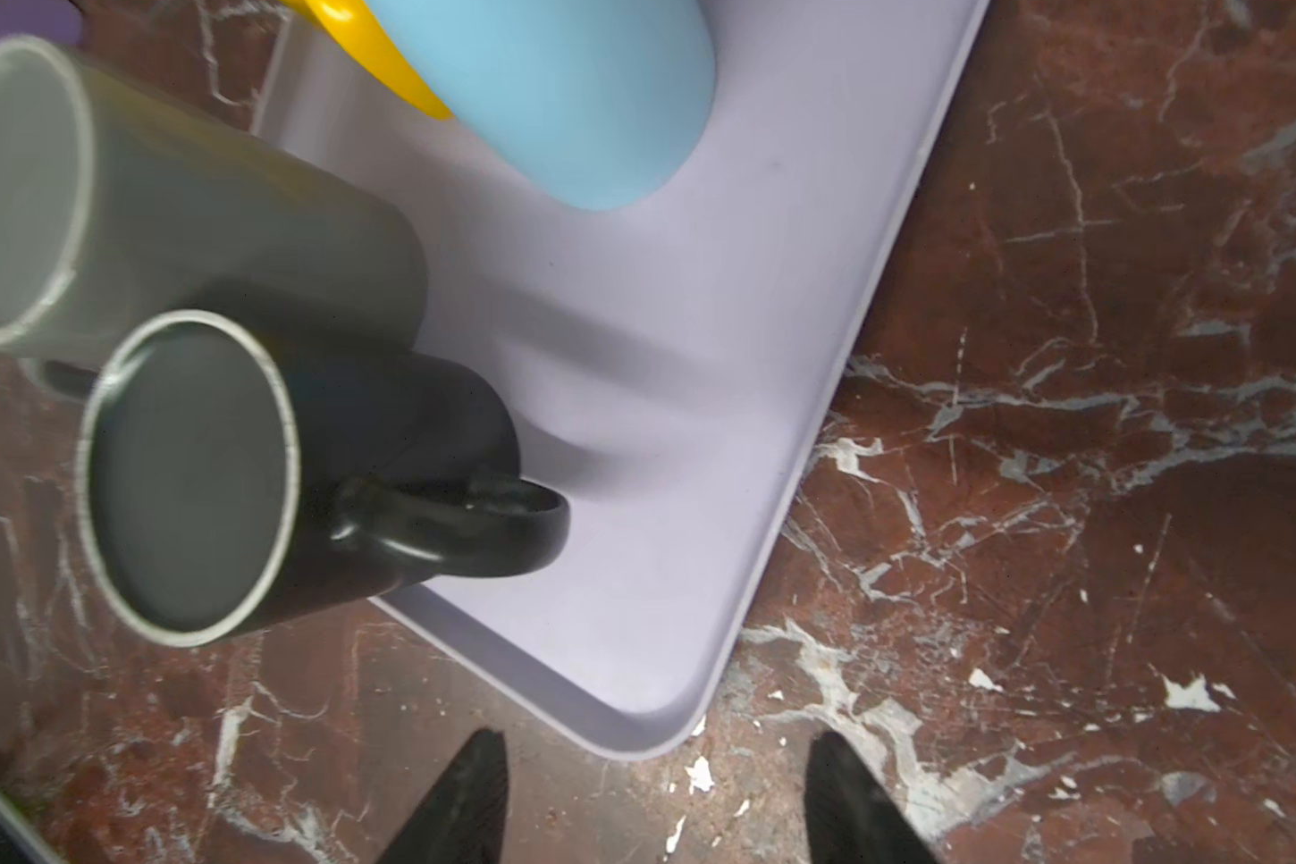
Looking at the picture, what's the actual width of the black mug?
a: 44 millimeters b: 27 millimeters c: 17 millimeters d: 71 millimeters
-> d: 71 millimeters
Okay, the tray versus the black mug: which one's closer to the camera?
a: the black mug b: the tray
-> a: the black mug
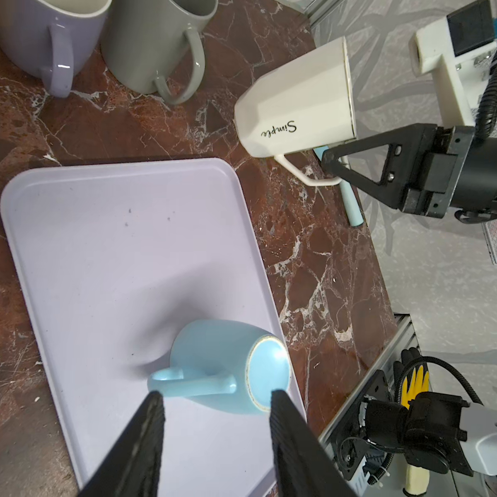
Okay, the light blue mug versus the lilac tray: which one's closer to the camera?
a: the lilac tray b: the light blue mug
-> b: the light blue mug
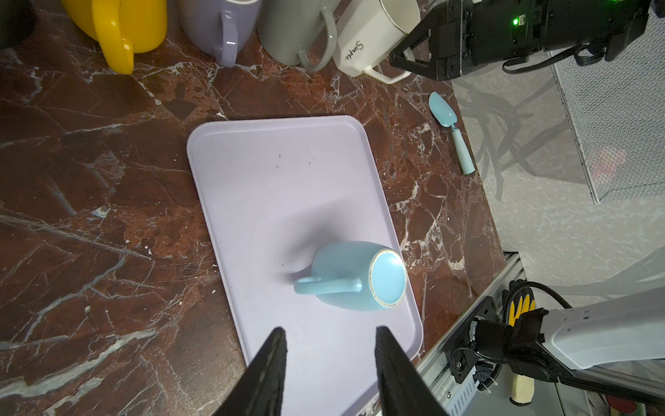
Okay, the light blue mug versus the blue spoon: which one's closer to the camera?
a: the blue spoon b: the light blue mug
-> b: the light blue mug
